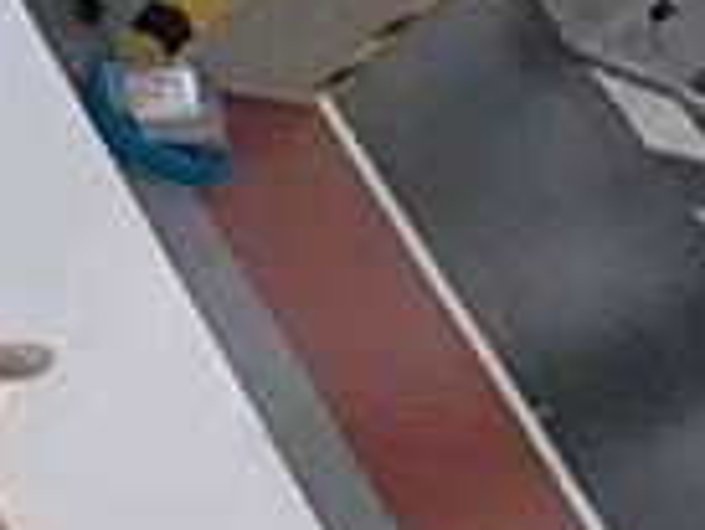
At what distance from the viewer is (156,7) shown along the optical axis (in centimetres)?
235.5

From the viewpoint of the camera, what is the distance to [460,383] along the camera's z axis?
9.025ft

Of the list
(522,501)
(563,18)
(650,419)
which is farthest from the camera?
(563,18)

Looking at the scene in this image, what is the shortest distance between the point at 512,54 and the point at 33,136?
5158 millimetres

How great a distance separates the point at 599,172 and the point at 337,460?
3.50 meters

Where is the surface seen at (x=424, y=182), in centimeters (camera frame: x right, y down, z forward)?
(19.1, -23.3, 343.0)

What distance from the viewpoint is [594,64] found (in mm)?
6792

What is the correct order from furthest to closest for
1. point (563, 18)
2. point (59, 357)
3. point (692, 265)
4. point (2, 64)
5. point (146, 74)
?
point (563, 18) > point (692, 265) > point (146, 74) > point (2, 64) > point (59, 357)

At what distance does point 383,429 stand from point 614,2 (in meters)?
4.75

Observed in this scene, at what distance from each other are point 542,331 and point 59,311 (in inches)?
122.70

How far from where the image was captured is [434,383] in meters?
2.65

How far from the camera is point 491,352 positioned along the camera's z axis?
303.0 cm

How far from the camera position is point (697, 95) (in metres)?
9.22

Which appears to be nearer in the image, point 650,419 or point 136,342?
point 136,342

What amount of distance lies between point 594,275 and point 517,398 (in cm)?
137.2

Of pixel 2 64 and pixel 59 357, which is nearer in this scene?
pixel 59 357

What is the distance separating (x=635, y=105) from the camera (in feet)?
23.17

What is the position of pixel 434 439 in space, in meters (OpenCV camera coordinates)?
(0.169, 0.379, 2.475)

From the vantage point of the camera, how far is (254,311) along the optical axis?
2192mm

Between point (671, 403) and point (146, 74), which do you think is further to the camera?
point (671, 403)

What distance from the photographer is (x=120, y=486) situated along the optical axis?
14.34 inches

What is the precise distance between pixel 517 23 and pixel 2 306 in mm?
5733

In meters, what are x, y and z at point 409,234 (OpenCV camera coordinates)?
(0.134, -0.076, 3.081)
